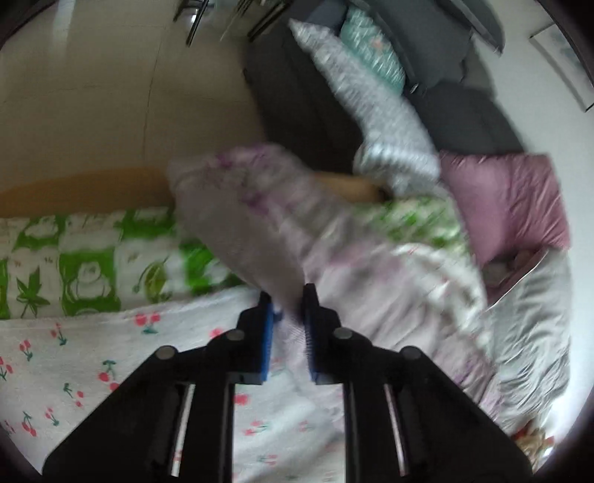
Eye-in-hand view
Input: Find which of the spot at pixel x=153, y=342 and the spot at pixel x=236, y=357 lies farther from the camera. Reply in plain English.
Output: Of the spot at pixel x=153, y=342 and the spot at pixel x=236, y=357, the more remote from the camera is the spot at pixel x=153, y=342.
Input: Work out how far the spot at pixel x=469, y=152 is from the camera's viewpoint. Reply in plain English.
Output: In camera coordinates, the spot at pixel x=469, y=152 has a depth of 57.2 centimeters.
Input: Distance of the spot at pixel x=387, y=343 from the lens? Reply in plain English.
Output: The spot at pixel x=387, y=343 lies at roughly 16.3 centimeters from the camera.
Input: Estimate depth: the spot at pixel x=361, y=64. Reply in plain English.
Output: In camera coordinates, the spot at pixel x=361, y=64 has a depth of 49.7 centimeters.
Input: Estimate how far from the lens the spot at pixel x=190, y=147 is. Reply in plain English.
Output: The camera is separated from the spot at pixel x=190, y=147 by 57.3 centimeters.
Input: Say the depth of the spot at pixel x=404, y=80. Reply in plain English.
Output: In this image, the depth of the spot at pixel x=404, y=80 is roughly 61.7 centimeters.
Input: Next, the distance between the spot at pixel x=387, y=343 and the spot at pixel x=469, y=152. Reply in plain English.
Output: Straight-line distance, the spot at pixel x=387, y=343 to the spot at pixel x=469, y=152: 79.4 centimeters.
